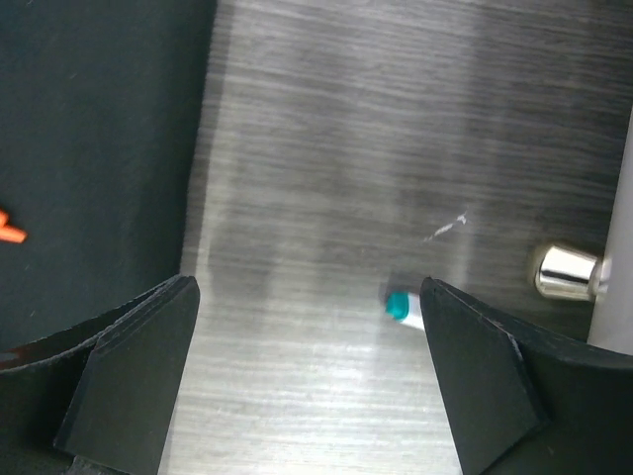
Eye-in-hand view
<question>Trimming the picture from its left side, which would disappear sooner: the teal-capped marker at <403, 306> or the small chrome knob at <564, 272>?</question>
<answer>the teal-capped marker</answer>
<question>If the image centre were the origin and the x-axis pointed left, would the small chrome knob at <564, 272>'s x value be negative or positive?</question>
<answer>negative</answer>
